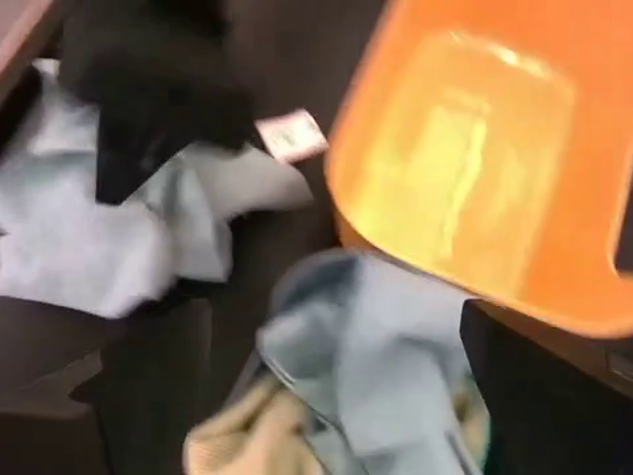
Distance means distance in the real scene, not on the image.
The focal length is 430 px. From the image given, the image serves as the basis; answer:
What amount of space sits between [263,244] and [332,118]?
0.417ft

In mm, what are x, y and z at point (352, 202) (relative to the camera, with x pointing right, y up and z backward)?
(28, 27, -339)

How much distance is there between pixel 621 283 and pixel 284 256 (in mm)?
220

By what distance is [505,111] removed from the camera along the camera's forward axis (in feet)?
1.237

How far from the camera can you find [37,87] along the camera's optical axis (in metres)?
0.356

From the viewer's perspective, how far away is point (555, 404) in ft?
0.244

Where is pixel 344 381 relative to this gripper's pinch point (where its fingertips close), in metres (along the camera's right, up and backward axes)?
(0.007, -0.047, -0.088)

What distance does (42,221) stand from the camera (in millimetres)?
284

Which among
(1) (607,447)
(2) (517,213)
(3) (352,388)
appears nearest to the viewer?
(1) (607,447)

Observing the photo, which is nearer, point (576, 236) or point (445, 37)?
point (576, 236)

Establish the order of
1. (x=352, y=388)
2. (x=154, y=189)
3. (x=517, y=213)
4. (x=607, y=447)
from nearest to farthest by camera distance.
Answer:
1. (x=607, y=447)
2. (x=352, y=388)
3. (x=154, y=189)
4. (x=517, y=213)

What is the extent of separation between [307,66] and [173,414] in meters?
0.357

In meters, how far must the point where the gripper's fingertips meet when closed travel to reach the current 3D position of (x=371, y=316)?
0.091

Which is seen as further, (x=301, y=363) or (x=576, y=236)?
(x=576, y=236)

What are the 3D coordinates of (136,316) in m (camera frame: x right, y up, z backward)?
(-0.137, -0.059, -0.317)

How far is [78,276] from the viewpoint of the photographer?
284 mm

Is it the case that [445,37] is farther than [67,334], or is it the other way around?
[445,37]

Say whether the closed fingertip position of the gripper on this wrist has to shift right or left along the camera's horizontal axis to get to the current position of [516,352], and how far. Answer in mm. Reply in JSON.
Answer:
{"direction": "right", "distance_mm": 34}

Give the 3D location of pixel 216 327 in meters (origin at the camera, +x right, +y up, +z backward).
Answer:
(-0.076, -0.068, -0.319)

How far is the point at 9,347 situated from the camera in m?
0.307

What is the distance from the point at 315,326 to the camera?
0.712 ft

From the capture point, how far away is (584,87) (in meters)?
0.358

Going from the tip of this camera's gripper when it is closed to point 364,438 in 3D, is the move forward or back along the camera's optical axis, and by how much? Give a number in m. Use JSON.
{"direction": "forward", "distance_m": 0.089}

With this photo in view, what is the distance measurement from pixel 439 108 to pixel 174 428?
352mm

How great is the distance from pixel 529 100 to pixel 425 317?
0.277 m

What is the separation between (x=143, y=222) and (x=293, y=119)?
6.32 inches

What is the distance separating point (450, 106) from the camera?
37.4cm
